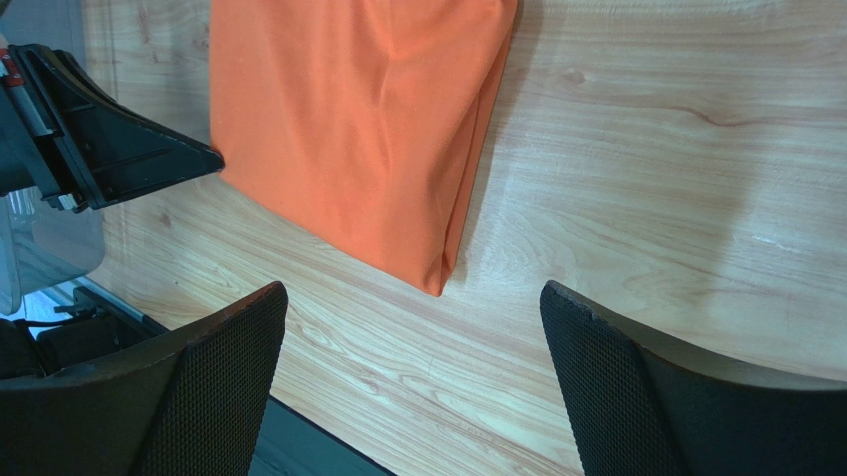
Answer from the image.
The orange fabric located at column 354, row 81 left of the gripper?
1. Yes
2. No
1
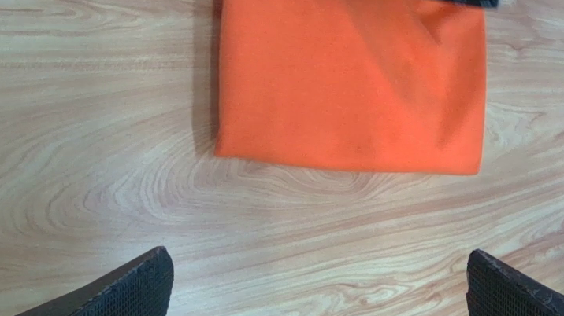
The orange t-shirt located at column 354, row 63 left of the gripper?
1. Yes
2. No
2
